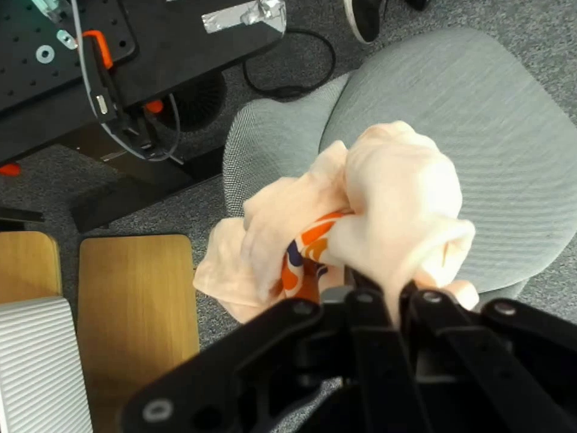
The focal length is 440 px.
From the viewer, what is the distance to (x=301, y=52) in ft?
4.115

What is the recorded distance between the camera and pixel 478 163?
0.728 m

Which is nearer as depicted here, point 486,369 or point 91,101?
point 486,369

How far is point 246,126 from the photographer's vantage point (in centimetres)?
45.9

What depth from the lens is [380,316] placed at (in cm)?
11.6

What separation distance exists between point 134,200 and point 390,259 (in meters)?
1.140

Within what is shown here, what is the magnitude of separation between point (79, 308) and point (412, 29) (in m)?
1.211

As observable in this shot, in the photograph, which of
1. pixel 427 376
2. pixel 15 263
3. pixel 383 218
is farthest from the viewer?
pixel 15 263

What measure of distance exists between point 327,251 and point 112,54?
39.2 cm

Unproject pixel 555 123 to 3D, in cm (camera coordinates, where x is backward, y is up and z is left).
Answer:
(-73.3, 15.5, -44.5)

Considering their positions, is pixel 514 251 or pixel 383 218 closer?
pixel 383 218

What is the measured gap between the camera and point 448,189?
0.522ft

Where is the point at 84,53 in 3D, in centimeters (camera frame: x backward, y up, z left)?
(-44.3, 16.2, 20.3)

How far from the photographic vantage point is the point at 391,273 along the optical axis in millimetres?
142

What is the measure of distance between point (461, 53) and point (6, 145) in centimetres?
68.1

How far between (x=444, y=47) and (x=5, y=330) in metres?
0.739

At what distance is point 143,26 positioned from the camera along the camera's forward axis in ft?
1.531

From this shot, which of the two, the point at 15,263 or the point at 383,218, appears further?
the point at 15,263

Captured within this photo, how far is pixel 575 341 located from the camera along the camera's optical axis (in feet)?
0.346

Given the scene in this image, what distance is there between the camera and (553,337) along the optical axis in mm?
107

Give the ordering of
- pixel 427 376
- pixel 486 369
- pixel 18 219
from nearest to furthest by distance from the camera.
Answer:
1. pixel 486 369
2. pixel 427 376
3. pixel 18 219

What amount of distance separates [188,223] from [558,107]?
0.908 metres

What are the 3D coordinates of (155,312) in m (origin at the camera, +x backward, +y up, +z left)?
(-1.206, -0.262, 0.363)
